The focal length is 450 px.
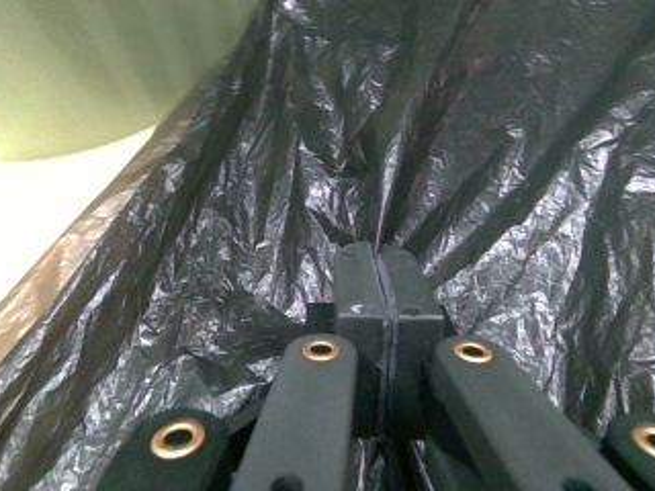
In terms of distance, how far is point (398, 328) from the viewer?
0.075 meters

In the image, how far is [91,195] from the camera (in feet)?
0.503

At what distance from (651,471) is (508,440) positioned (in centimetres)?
1.5

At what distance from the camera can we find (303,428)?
5.5 centimetres

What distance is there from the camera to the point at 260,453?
5.2cm

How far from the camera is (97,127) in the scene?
6.48 inches

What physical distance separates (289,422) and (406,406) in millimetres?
29

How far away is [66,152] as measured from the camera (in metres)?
0.169

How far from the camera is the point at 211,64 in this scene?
0.175 metres

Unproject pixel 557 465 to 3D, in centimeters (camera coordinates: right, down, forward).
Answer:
(2.6, 2.4, 4.9)

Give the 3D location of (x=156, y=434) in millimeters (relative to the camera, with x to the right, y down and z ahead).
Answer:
(-22, 24, 57)

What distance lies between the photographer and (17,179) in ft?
0.513

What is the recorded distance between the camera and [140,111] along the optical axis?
169 mm

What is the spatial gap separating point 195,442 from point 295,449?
0.043ft

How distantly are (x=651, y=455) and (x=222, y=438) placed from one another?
0.051 m

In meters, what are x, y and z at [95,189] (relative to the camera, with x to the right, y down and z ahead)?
(-0.081, -0.020, 0.155)
